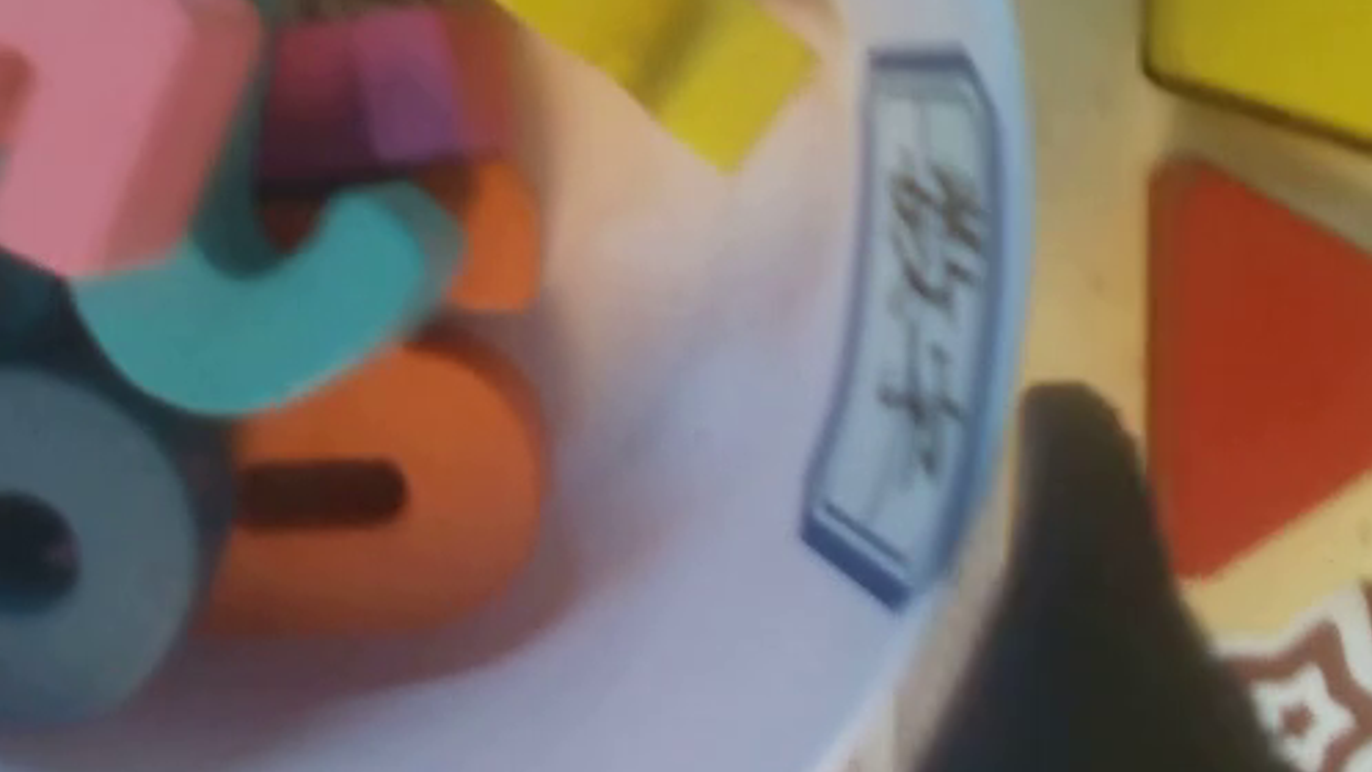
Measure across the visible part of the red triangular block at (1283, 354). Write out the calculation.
Physical size ~ 3.3 cm
Edge pixels: (1163, 168), (1362, 475)
Size in pixels = sqrt((1362 - 1163)**2 + (475 - 168)**2) = 366 px
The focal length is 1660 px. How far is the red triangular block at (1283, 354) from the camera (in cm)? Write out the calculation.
Distance from the camera = focal length * physical size / size in pixels = 1660 * 3.3 / 366 = 15.0 cm
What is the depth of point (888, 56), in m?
0.127
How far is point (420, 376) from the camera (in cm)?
14.1
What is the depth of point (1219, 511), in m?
0.150
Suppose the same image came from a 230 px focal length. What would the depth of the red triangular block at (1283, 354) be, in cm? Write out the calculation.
Distance from the camera = focal length * physical size / size in pixels = 230 * 3.3 / 366 = 2.1 cm
